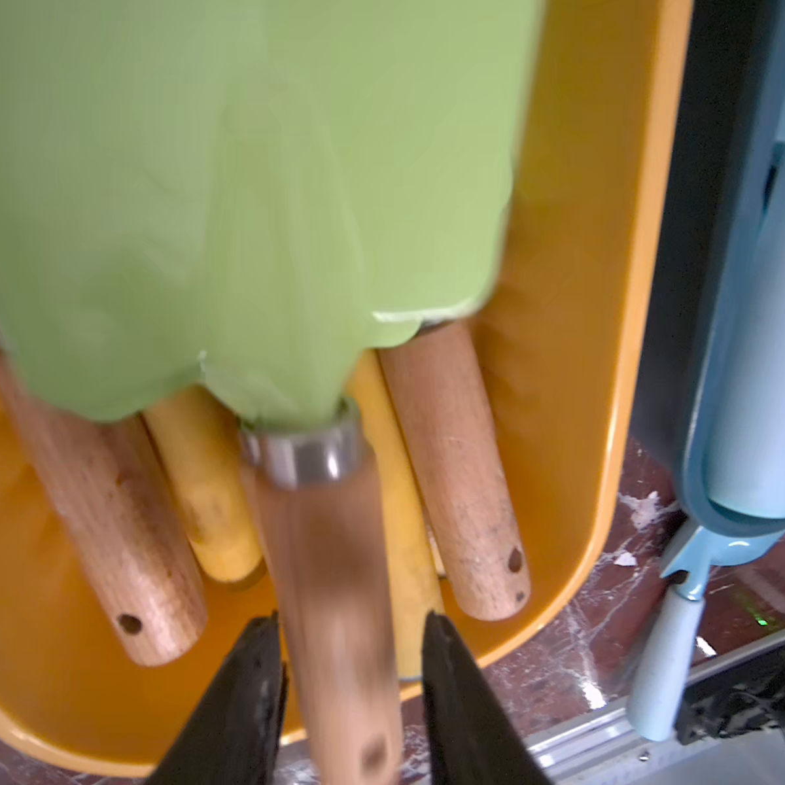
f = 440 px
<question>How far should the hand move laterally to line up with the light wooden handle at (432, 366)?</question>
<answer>Right: 2.0 centimeters.</answer>
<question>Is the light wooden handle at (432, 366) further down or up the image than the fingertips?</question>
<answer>Up.</answer>
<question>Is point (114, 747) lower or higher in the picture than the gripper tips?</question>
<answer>Lower.</answer>
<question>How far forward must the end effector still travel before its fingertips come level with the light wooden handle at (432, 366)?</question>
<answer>Approx. 3.4 centimeters.</answer>
